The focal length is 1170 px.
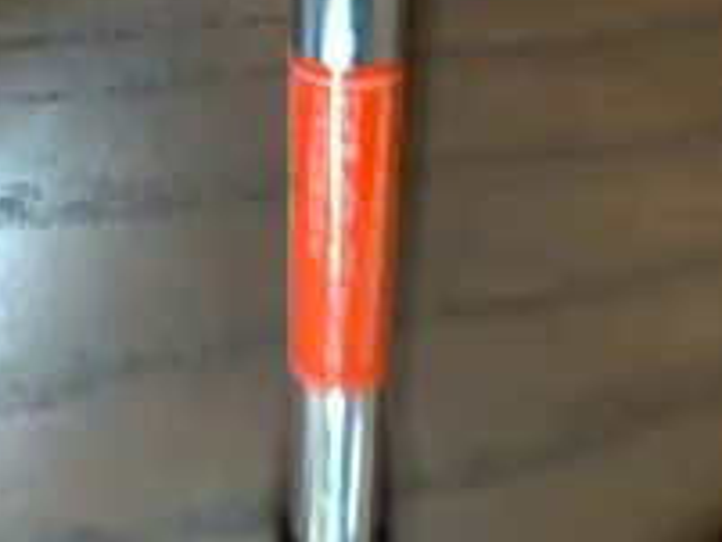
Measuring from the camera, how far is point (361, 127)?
99 mm

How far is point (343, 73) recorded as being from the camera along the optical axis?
0.313 ft

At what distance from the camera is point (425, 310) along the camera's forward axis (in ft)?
0.41

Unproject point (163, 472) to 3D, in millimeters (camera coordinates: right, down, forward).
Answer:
(-23, 23, 136)

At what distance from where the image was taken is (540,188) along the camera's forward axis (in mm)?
119

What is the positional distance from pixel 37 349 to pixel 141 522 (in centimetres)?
2.8

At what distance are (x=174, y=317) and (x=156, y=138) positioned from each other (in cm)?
2.2

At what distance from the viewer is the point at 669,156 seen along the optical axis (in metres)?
0.12

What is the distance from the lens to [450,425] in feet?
0.45

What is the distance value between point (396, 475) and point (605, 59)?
5.5 cm

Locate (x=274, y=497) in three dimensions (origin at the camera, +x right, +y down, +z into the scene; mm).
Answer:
(-10, 26, 140)

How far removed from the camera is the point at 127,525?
5.54 inches

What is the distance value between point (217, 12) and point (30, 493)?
64 millimetres

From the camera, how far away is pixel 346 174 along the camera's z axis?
0.333 feet

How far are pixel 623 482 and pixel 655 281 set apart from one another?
2.9 centimetres

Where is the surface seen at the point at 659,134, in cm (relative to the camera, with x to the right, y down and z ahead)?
(2.9, -1.4, 11.6)

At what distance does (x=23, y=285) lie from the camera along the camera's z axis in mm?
120

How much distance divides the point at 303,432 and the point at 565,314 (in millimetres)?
31
